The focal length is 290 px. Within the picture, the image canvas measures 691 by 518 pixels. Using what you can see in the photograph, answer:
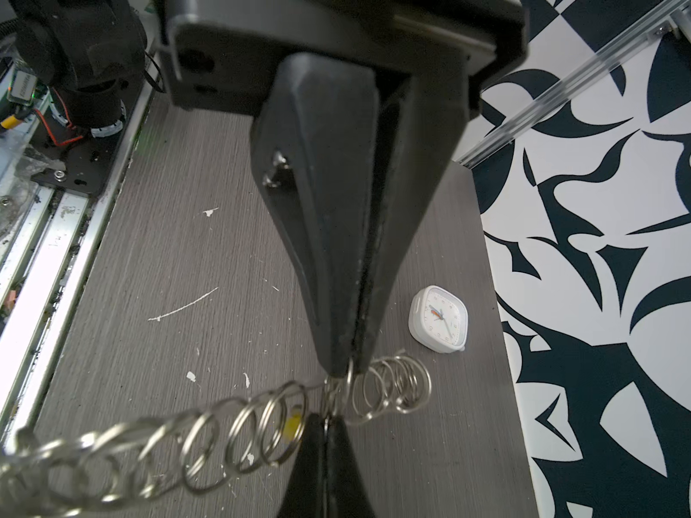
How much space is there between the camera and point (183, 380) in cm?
29.6

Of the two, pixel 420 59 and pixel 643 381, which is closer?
pixel 420 59

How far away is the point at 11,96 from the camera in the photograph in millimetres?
270

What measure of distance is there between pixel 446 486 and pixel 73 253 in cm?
55.9

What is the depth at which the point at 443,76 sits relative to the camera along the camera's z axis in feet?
0.247

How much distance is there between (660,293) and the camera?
494mm

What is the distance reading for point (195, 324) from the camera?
32.1 cm

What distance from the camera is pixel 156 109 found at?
1.253ft

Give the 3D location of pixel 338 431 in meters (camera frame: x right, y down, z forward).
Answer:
(-0.002, 0.046, 0.081)

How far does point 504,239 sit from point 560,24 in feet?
1.301

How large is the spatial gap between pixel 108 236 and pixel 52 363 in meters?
0.127

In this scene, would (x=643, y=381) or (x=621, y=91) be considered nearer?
(x=643, y=381)

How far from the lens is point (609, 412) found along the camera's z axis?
0.508 metres

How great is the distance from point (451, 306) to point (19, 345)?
544 mm

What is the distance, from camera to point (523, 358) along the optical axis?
2.069 feet

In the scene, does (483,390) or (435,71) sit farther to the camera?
(483,390)

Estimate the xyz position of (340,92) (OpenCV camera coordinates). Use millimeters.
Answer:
(-2, -35, 64)

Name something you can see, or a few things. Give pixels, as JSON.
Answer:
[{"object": "chain", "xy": [217, 439]}]
